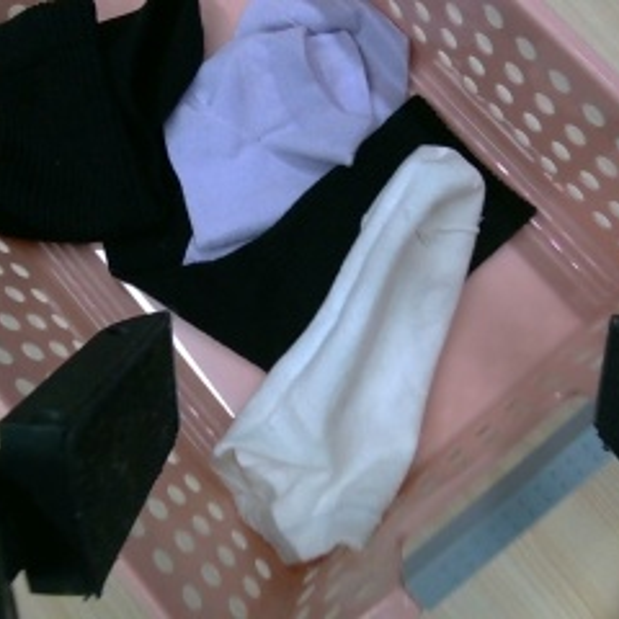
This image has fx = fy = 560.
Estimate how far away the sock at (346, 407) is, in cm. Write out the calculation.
Actual size ≈ 16.3 cm
Edge pixels: (264, 535), (481, 199)
Apparent size = √((481 - 264)² + (535 - 199)²) = 400 px
Depth = focal length × actual size / apparent size = 560 × 16.3 / 400 = 22.8 cm
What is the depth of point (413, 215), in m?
0.208
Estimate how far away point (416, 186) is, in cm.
20.8
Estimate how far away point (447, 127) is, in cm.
23.7
